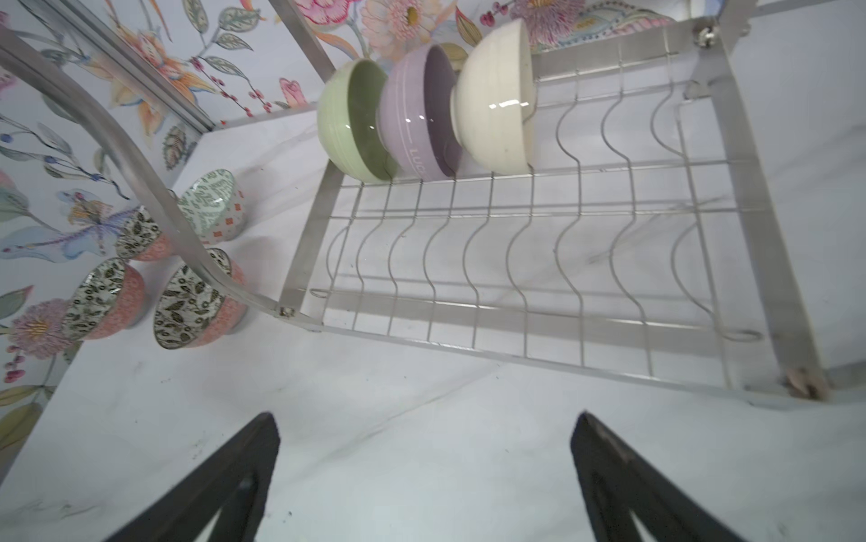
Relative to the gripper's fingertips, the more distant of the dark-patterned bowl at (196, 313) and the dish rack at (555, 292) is the dark-patterned bowl.
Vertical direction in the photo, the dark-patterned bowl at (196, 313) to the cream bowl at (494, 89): up.
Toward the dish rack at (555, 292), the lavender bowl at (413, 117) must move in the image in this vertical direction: down.
